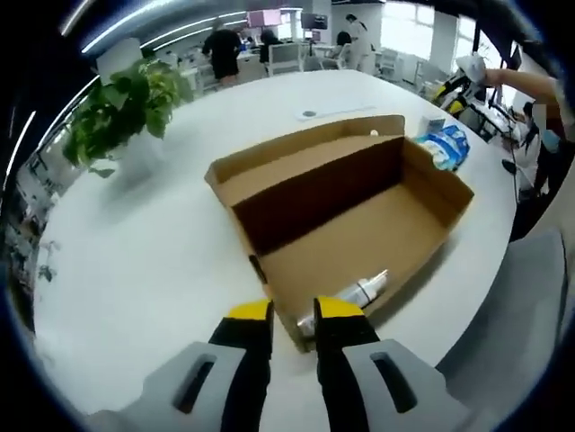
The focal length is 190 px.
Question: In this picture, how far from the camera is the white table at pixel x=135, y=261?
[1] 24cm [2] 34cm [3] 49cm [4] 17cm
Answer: 1

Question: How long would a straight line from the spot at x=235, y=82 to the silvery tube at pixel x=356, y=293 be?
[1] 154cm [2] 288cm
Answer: 2

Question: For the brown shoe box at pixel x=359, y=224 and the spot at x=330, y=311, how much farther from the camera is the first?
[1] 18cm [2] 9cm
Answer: 1

